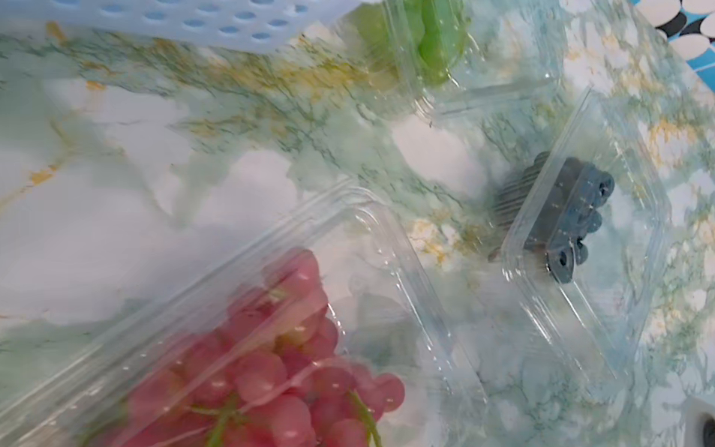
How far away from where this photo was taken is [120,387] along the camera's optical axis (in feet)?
0.68

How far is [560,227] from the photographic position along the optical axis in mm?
305

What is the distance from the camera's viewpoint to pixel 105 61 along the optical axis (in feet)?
0.73

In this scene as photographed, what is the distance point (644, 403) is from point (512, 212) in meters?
0.28

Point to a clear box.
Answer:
(367,217)

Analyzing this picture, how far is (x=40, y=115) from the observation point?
207mm

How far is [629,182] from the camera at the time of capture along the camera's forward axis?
0.49 meters

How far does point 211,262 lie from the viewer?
237 mm

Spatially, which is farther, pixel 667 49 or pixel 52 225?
pixel 667 49

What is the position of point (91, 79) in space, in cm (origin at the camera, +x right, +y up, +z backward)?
(-10.5, 5.3, -22.0)

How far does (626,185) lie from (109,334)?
0.47 metres

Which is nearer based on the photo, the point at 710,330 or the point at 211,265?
the point at 211,265

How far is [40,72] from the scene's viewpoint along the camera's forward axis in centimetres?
20.9

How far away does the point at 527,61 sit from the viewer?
0.41 metres

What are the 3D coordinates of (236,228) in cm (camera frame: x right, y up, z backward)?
(-5.5, -0.3, -24.6)

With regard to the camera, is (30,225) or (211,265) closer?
(30,225)

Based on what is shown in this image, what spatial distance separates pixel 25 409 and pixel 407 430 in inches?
7.33

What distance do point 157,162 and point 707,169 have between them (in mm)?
696
